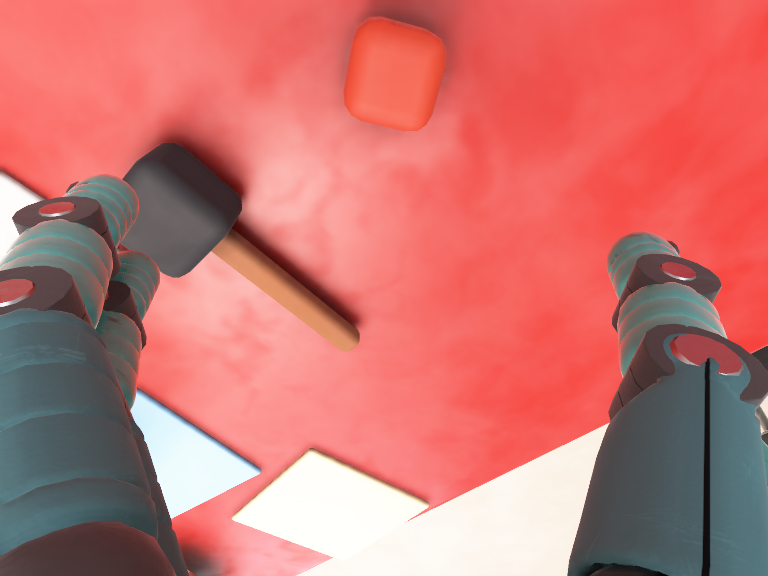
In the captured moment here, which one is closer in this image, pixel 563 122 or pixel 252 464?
pixel 563 122

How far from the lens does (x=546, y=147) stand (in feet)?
0.671

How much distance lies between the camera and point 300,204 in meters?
0.219

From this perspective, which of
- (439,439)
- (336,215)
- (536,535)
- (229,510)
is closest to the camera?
(336,215)

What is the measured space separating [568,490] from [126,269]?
1.852m

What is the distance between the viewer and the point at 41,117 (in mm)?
194

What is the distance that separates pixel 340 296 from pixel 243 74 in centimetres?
12.0

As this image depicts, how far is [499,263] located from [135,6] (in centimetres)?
19.9

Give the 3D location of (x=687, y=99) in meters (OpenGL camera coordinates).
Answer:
(0.134, 0.083, -0.194)

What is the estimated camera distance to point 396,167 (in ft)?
0.686

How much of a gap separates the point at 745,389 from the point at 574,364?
0.222m

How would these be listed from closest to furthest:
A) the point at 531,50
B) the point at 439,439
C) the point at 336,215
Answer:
the point at 531,50
the point at 336,215
the point at 439,439

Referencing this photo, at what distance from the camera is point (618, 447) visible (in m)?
0.067

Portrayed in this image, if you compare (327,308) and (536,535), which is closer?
(327,308)

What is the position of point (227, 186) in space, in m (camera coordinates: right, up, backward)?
(-0.073, 0.048, -0.206)

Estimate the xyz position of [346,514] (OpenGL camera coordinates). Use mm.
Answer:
(-31, -190, -369)

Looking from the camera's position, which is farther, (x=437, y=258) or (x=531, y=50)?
(x=437, y=258)

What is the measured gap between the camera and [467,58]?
0.602ft

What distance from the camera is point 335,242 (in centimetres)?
23.1

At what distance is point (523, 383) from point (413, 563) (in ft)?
6.572

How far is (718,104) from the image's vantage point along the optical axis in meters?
0.195

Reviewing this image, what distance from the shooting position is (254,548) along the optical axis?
0.409 meters

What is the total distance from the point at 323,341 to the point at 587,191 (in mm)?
167
